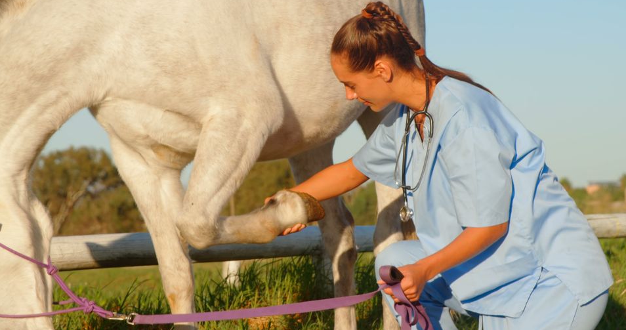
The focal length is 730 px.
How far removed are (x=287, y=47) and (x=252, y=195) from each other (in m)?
35.2

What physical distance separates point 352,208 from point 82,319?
10.3 m

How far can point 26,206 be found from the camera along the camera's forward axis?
9.71ft

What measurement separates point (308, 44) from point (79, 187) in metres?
39.8

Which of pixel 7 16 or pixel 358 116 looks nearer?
pixel 7 16

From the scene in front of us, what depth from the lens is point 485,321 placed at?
9.37 feet

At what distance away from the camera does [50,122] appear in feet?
9.81

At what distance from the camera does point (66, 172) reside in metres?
41.6

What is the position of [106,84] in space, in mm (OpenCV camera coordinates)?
(-858, -333, 3042)

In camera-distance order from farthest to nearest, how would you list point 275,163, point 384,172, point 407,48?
point 275,163, point 384,172, point 407,48

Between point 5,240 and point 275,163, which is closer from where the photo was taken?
point 5,240

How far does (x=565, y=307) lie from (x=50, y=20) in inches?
91.0

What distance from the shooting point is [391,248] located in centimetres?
317

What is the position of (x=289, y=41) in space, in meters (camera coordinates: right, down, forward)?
(-0.11, -0.60, 3.56)

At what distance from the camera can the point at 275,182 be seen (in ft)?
127

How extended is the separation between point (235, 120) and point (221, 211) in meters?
0.40

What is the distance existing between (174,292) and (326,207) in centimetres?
136

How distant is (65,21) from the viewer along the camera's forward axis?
301 centimetres

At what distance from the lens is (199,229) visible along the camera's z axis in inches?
119

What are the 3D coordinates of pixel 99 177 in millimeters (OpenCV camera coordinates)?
(-12282, 716, 42113)

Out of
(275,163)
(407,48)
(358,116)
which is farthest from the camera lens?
(275,163)

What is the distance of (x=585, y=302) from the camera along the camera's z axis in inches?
106

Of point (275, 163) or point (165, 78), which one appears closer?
point (165, 78)
